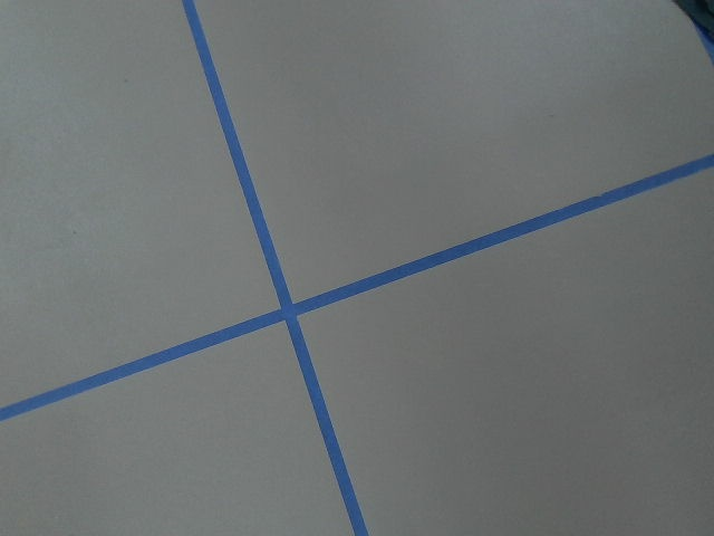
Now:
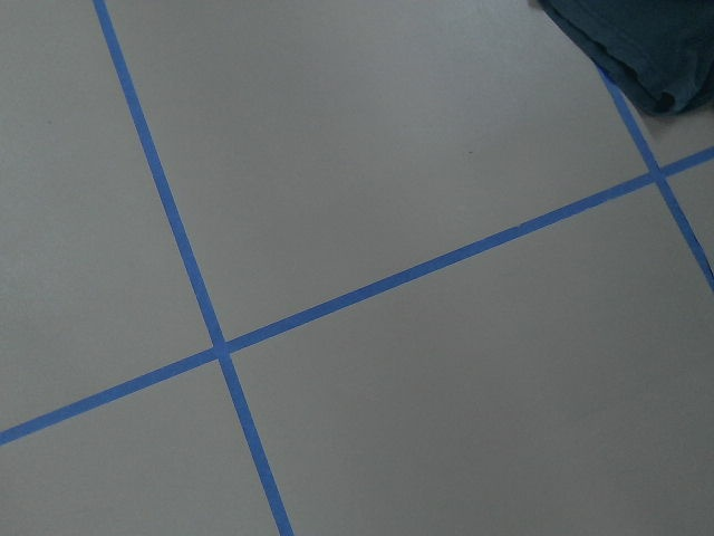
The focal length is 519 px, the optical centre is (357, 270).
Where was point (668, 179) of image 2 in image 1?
out of view
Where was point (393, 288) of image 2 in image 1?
[464, 256]
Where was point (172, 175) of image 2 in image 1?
[243, 135]
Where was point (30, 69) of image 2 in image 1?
[106, 26]
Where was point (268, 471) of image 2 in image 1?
[332, 433]
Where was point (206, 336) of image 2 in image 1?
[274, 297]
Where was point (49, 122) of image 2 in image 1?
[124, 79]
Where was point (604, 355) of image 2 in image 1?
[687, 334]
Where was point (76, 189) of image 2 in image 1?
[149, 147]
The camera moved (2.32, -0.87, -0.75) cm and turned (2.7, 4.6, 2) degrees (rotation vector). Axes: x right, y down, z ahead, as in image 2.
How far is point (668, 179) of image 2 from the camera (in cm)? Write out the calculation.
In image 1: out of view, so can't triangulate
Estimated depth ≈ 45.1 cm
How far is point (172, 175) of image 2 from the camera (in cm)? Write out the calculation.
In image 1: (243, 135)
Lens distortion: small
Without the rotation = (243, 135) rotated by (-2.7, -4.6, -2) degrees = (196, 163)
Disparity in x = 196 − 172 = 24 px
Pixels from centre = 196 − 357 = -161 px
Depth = (focal length × move right − pixels from centre × move ahead) / disparity = (519 × 2.32 − (-161) × (-0.75)) / 24 = (1204.08 − 120.75) / 24 = 1083.33 / 24 = 45.1 cm
